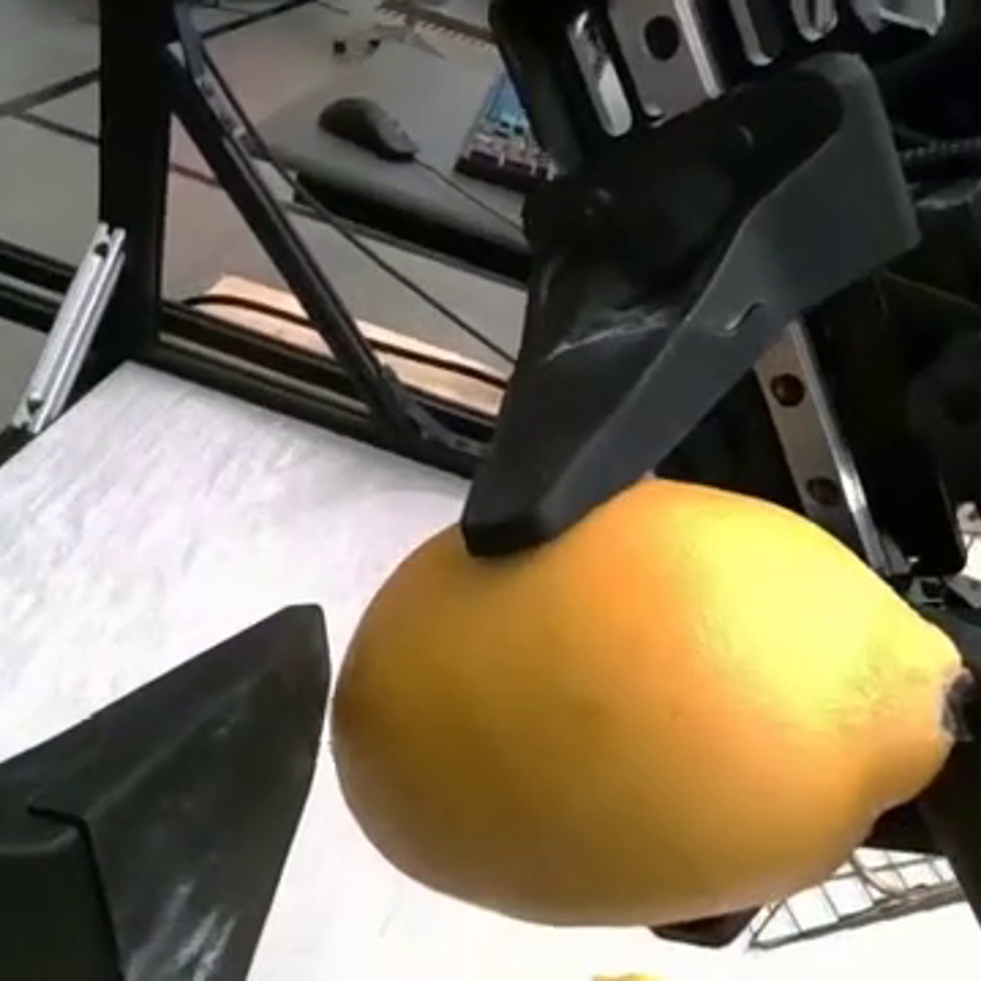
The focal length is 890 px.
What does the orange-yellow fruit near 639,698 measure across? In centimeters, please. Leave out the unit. 4
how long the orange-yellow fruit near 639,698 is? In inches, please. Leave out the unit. 3
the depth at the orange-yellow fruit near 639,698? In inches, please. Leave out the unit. 3
